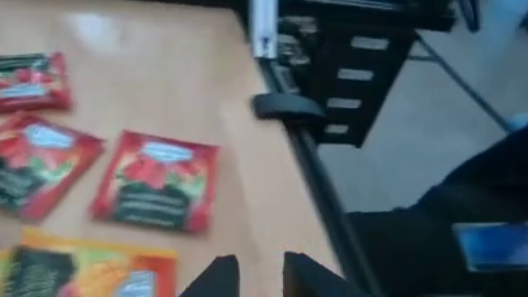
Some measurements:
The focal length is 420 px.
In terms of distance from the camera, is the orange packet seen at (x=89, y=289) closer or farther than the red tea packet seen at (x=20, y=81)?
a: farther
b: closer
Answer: b
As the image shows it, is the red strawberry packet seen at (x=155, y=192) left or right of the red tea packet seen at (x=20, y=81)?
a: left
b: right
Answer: b
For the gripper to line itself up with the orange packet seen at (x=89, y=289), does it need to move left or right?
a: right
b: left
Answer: b
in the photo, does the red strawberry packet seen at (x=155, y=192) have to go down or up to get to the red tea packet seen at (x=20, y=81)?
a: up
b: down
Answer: a
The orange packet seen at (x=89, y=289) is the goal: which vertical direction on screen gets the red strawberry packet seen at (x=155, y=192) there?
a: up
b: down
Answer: b
